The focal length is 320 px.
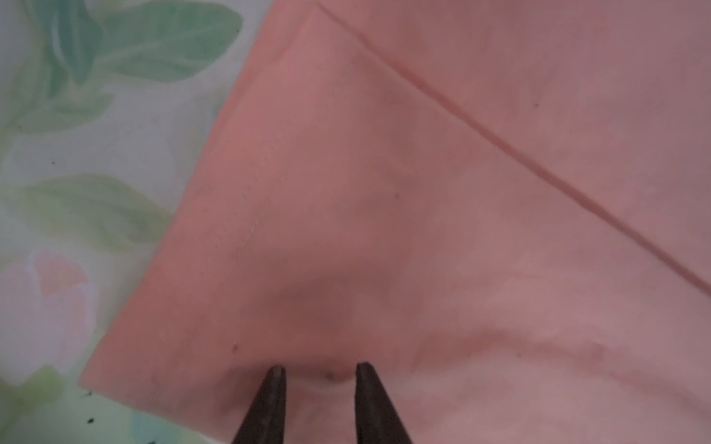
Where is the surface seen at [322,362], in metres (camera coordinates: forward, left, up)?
(0.112, 0.012, -0.044)

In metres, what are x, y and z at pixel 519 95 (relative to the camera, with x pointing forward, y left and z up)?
(0.107, -0.051, 0.038)

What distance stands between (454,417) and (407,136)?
0.094m

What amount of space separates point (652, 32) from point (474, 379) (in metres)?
0.121

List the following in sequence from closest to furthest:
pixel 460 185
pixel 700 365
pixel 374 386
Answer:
pixel 374 386 → pixel 460 185 → pixel 700 365

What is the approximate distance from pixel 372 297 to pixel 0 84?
128mm

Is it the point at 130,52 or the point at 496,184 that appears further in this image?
the point at 496,184

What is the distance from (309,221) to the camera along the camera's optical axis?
0.340 ft

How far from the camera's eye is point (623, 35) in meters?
0.110

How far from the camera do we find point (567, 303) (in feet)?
0.396

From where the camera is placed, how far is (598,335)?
4.88 inches

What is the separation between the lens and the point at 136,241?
0.096 metres

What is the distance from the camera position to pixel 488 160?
10.9 centimetres

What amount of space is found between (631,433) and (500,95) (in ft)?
0.406

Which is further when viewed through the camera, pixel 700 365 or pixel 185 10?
pixel 700 365

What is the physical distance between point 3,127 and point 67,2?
4.0cm

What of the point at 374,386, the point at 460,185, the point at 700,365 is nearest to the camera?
the point at 374,386

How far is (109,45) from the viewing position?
8.6 centimetres

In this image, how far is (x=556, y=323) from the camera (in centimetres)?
12.1

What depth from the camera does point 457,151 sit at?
4.21 inches

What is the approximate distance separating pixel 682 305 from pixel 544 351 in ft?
0.166

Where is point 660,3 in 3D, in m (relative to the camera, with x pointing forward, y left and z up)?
(0.110, -0.096, 0.065)
